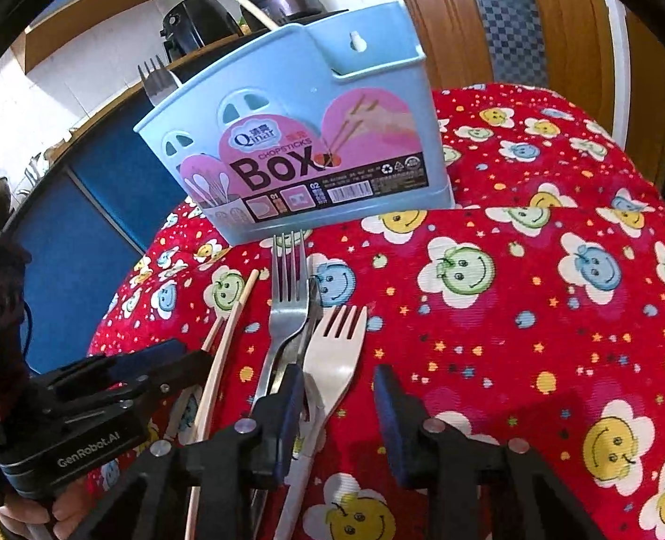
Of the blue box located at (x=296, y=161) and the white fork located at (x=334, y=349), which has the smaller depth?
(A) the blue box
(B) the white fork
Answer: (B)
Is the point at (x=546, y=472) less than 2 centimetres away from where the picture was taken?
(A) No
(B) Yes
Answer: (A)
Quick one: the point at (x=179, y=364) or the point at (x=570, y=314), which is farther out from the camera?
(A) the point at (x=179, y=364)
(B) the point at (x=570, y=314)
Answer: (A)
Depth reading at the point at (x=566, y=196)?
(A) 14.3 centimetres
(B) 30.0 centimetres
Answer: (A)
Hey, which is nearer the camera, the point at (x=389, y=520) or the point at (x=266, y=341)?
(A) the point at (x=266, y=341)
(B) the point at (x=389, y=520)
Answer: (B)
